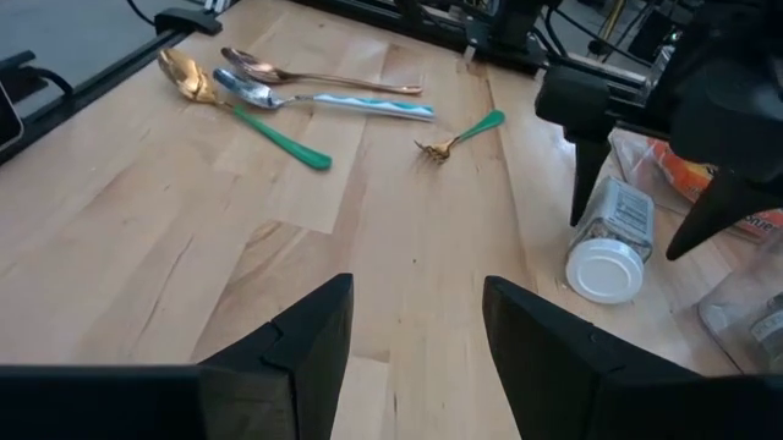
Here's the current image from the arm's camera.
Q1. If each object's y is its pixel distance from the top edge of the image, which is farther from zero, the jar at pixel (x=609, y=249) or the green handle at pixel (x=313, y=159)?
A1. The jar.

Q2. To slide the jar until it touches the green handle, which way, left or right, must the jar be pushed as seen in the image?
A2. Left.

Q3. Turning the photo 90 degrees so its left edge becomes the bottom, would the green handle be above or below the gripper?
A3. Below.

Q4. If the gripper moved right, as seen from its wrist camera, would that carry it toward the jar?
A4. Yes.

